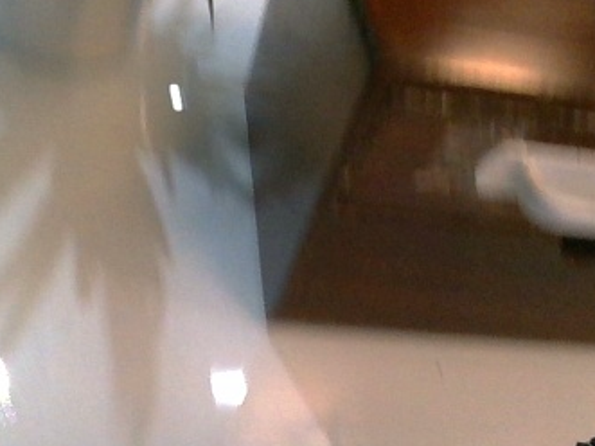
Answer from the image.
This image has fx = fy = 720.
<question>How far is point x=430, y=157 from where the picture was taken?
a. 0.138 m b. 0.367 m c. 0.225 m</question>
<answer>b</answer>
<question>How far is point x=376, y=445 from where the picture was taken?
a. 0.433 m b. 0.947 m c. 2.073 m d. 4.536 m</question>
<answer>a</answer>
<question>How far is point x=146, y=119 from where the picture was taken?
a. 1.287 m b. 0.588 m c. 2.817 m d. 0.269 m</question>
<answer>b</answer>
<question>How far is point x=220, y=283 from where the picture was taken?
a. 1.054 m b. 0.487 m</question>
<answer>b</answer>
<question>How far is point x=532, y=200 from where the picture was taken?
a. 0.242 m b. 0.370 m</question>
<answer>b</answer>
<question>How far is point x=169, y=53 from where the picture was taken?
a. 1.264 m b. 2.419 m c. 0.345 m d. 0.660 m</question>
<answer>d</answer>
